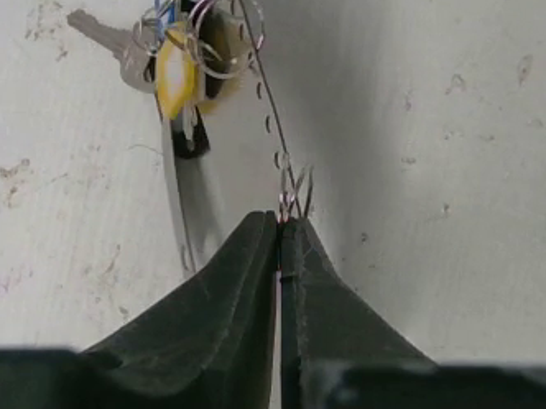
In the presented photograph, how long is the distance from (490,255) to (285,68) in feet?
0.335

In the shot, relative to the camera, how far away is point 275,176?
0.271 metres

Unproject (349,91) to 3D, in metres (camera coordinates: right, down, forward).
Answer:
(0.029, -0.042, 0.262)

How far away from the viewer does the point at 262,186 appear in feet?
0.892

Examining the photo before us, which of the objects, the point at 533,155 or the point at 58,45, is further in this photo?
the point at 58,45

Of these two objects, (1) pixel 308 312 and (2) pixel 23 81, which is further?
(2) pixel 23 81

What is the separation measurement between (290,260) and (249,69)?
0.525 ft

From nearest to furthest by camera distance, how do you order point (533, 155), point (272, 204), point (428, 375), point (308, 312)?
point (428, 375) < point (308, 312) < point (533, 155) < point (272, 204)

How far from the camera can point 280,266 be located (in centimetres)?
13.4

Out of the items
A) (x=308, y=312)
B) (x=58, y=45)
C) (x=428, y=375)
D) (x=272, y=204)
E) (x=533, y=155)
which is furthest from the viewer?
(x=58, y=45)

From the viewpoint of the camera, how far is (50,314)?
300mm

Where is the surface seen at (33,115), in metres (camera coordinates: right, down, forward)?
(-0.100, -0.037, 0.301)

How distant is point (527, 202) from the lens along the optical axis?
24.5cm

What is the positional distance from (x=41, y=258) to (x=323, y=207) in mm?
121

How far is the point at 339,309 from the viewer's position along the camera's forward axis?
9.4 cm

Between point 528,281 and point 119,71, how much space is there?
0.176m

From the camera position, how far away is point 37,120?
30.0 cm

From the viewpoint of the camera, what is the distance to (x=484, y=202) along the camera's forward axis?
249mm

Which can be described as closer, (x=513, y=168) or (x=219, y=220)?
(x=513, y=168)

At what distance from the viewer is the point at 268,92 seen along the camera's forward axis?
26.9 cm

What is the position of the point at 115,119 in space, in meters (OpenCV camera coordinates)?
(-0.063, -0.035, 0.290)

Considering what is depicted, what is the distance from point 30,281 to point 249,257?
0.687 feet

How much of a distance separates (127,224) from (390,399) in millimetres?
264
